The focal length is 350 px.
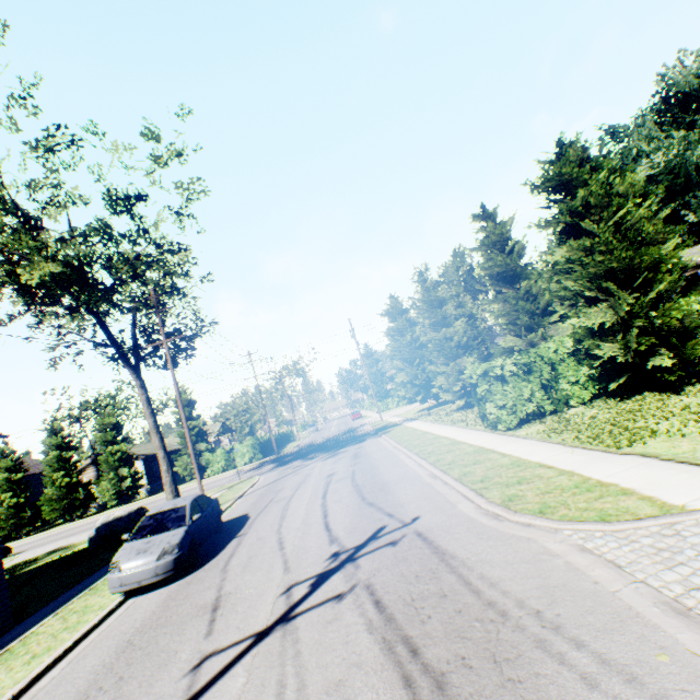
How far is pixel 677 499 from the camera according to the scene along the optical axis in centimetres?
520

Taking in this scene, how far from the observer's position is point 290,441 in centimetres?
5859

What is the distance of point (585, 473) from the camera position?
7207 mm

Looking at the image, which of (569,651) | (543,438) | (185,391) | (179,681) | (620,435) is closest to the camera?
(569,651)

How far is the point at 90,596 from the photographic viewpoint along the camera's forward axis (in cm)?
965

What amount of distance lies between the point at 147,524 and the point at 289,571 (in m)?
5.66

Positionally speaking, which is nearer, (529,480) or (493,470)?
(529,480)

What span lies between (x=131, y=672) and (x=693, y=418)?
503 inches

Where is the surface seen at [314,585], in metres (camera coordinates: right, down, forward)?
(-0.65, 4.28, 6.35)

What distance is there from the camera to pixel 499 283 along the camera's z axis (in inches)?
857

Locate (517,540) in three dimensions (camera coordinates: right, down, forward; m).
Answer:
(2.70, 3.07, 5.63)

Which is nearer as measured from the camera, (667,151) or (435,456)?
(435,456)

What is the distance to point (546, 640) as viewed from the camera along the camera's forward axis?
11.8ft

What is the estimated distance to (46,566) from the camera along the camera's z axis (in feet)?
54.1

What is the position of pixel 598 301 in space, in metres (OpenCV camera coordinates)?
(9.25, -1.81, 13.02)

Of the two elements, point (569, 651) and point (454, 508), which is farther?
point (454, 508)

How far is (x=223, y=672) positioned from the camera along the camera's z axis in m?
4.75

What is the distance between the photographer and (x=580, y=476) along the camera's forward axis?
713cm

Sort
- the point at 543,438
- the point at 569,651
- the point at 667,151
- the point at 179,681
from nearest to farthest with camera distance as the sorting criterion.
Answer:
the point at 569,651, the point at 179,681, the point at 543,438, the point at 667,151

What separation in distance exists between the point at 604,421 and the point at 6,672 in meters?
15.4

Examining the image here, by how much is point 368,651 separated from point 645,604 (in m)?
3.09

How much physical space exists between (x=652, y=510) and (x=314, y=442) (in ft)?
122

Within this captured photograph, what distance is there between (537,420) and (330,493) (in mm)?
8447
